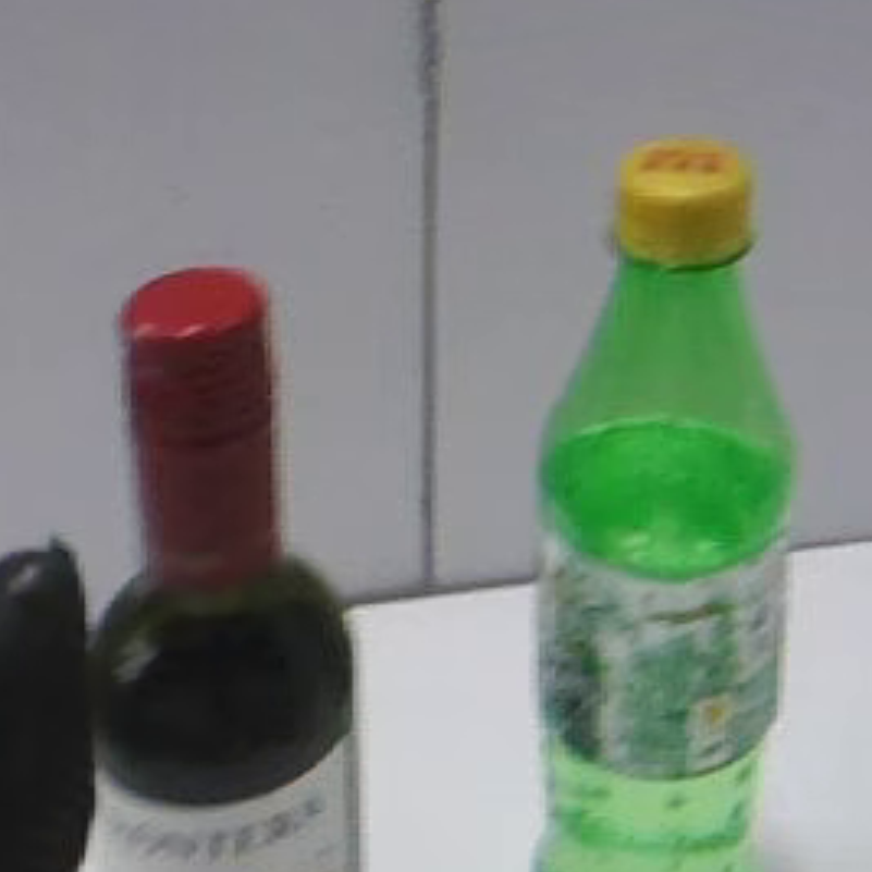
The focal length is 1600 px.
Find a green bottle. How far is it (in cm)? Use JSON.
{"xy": [664, 622], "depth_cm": 35.8}
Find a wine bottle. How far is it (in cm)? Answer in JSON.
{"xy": [223, 720], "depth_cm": 31.4}
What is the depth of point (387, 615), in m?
0.598
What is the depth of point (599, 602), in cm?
36.3
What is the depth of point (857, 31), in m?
0.519
